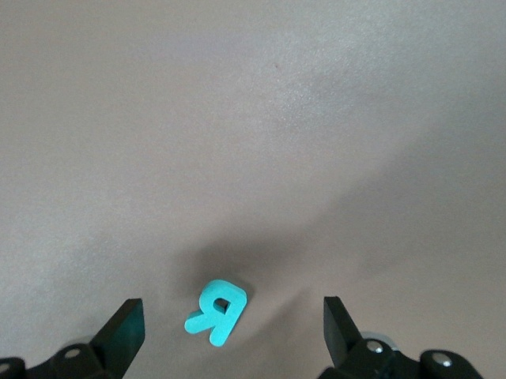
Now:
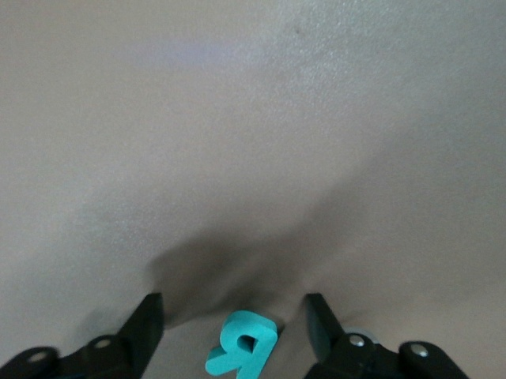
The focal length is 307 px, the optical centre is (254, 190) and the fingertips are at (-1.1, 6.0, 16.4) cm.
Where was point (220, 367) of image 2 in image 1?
[197, 326]
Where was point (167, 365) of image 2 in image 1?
[152, 329]
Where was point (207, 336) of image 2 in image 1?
[188, 301]
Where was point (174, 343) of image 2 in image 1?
[160, 309]
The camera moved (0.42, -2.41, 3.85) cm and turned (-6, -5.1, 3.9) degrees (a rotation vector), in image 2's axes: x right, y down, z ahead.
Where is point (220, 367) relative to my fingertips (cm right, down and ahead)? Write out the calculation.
In image 1: (197, 326)
Lens distortion: small
Corrected for the turn = (197, 326) rotated by (6, 5.1, -3.9) degrees = (234, 290)
Disparity in y = 290 - 367 = -77 px
Pixels from centre = 290 - 190 = 100 px
Depth = (focal length * move down - pixels from centre * move ahead) / disparity = (307 * (-2.41) - 100 * 3.85) / (-77) = (-739.87 - 385) / (-77) = -1124.87 / (-77) = 14.6 cm
Right of the camera = (x - centre x) * depth / focal length = (220 - 254) * 14.6 / 307 = -1.6 cm
Down from the camera = (y - centre y) * depth / focal length = (367 - 190) * 14.6 / 307 = 8.4 cm
Offset = (right, down, depth) - fingertips = (-1.6, 8.4, 14.6) - (-1.1, 6.0, 16.4) = (-0.5, 2.4, -1.8) cm
Between the fingers? no
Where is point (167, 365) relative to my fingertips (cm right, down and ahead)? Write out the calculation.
In image 1: (152, 329)
Lens distortion: small
Corrected for the turn = (152, 329) rotated by (6, 5.1, -3.9) degrees = (193, 294)
Disparity in y = 294 - 365 = -71 px
Pixels from centre = 294 - 190 = 104 px
Depth = (focal length * move down - pixels from centre * move ahead) / disparity = (307 * (-2.41) - 104 * 3.85) / (-71) = (-739.87 - 400.4) / (-71) = -1140.27 / (-71) = 16.1 cm
Right of the camera = (x - centre x) * depth / focal length = (167 - 254) * 16.1 / 307 = -4.6 cm
Down from the camera = (y - centre y) * depth / focal length = (365 - 190) * 16.1 / 307 = 9.2 cm
Offset = (right, down, depth) - fingertips = (-4.6, 9.2, 16.1) - (-1.1, 6.0, 16.4) = (-3.5, 3.2, -0.3) cm
Between the fingers? no
